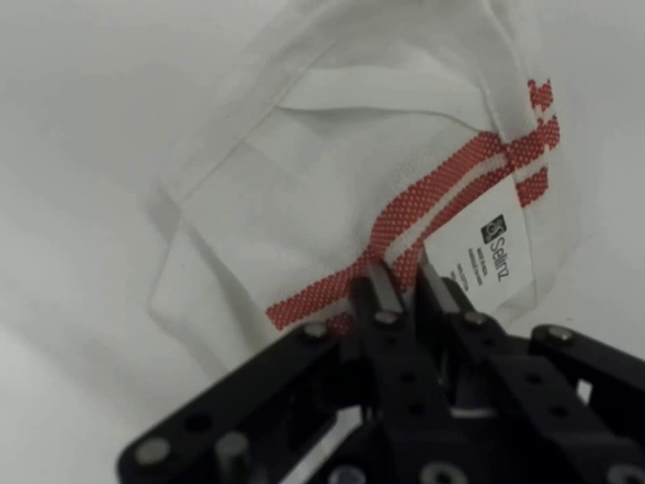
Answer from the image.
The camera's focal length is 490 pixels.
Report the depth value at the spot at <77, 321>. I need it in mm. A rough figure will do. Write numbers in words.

Two hundred twenty-three millimetres.

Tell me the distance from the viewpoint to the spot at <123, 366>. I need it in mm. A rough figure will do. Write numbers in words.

Two hundred thirty-two millimetres.

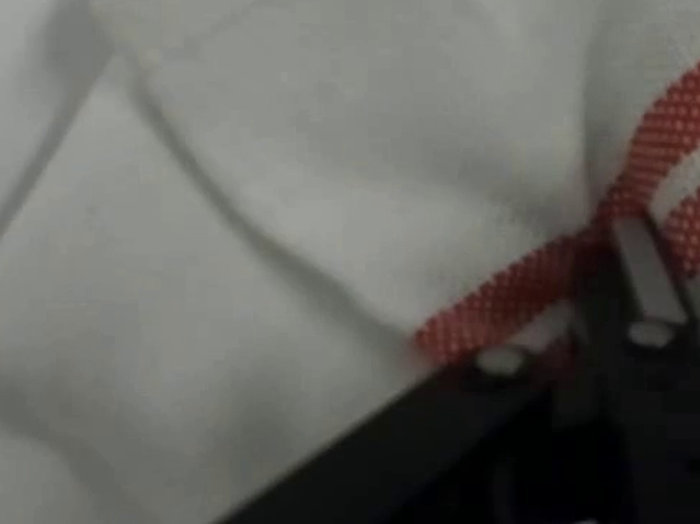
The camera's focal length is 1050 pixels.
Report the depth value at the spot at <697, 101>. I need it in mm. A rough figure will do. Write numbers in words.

One hundred sixty-one millimetres.

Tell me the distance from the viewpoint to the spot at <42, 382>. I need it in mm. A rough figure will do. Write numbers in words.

One hundred eighty-two millimetres.

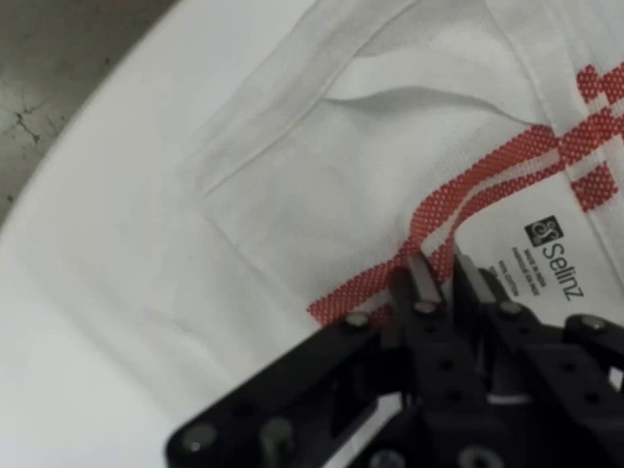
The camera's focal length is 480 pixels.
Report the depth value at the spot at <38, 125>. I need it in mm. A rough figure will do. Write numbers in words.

One thousand ninety-seven millimetres.

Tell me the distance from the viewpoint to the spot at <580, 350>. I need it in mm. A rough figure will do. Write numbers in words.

One hundred millimetres.

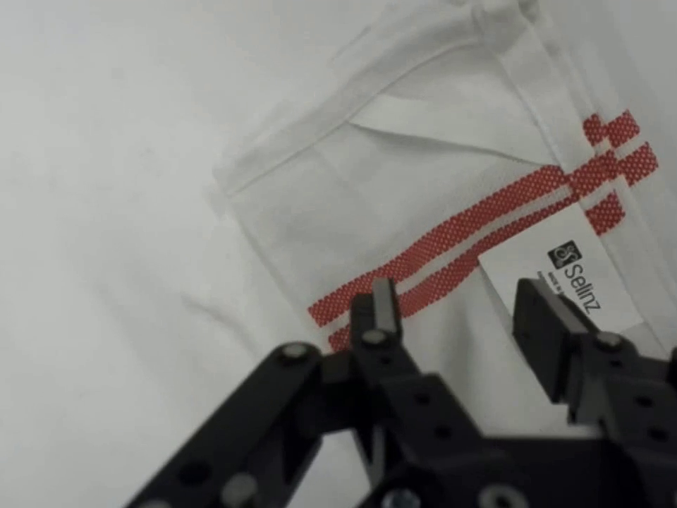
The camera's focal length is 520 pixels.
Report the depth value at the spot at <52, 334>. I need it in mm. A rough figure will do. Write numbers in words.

Two hundred sixty-five millimetres.

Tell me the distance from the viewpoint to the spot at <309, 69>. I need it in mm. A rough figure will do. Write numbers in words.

Two hundred thirteen millimetres.

